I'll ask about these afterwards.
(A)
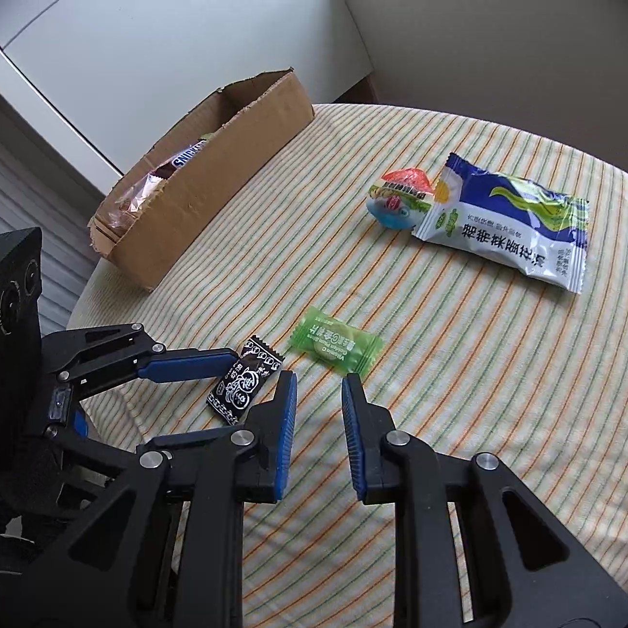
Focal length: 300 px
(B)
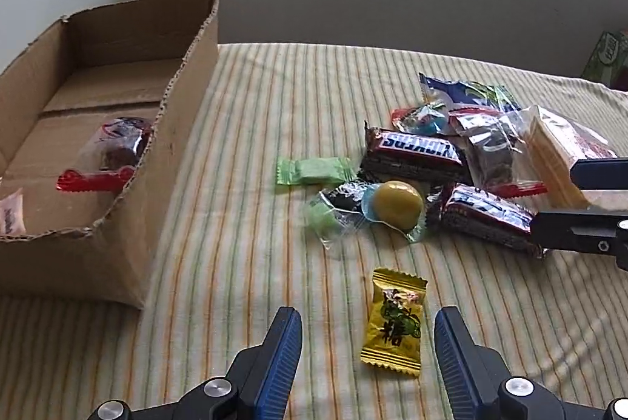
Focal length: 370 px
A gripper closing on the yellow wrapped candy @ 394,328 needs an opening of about 1.0 in.
